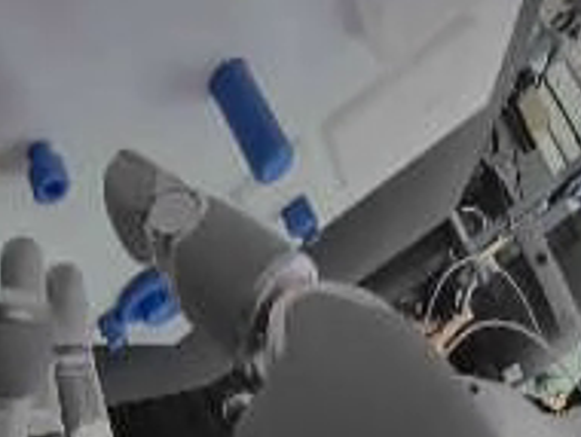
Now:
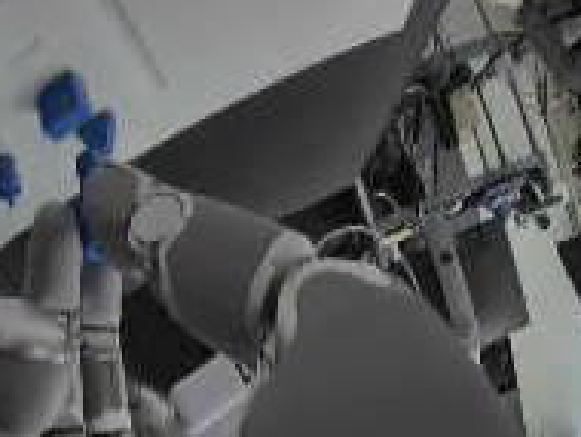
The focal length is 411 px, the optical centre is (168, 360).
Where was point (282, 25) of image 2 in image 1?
[414, 132]
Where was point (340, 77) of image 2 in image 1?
[445, 146]
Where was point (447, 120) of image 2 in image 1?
[521, 125]
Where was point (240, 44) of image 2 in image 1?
[389, 150]
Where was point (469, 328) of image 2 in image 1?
[572, 323]
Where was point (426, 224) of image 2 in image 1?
[518, 230]
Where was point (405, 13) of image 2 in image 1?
[486, 95]
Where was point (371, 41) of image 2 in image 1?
[465, 118]
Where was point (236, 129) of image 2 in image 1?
[376, 200]
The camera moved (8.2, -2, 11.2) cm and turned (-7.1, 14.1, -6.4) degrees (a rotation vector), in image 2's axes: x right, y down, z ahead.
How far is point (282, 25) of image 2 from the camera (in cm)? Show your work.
In image 1: (414, 132)
Lens distortion: too large to triangulate
Depth ≈ 18.9 cm
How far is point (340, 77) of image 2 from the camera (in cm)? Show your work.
In image 1: (445, 146)
Lens distortion: too large to triangulate
Depth ≈ 26.9 cm
